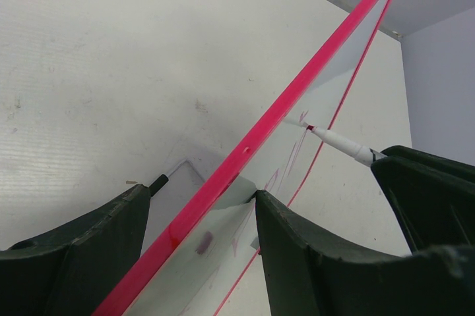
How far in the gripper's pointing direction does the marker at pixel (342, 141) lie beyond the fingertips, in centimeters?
4 centimeters
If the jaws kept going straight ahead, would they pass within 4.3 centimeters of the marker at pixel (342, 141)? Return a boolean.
false
